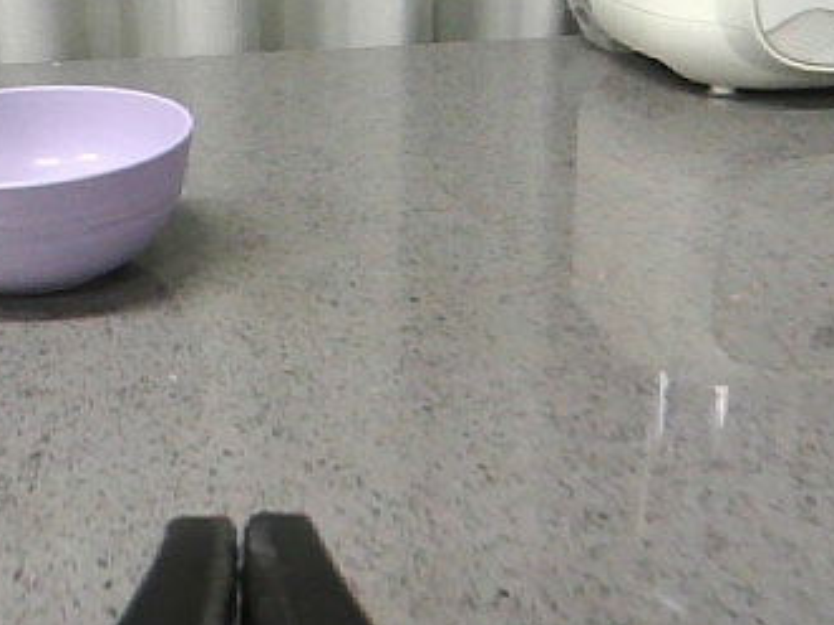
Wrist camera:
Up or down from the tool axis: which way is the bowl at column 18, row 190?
Down.
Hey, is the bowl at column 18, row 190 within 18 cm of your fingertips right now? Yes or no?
No.
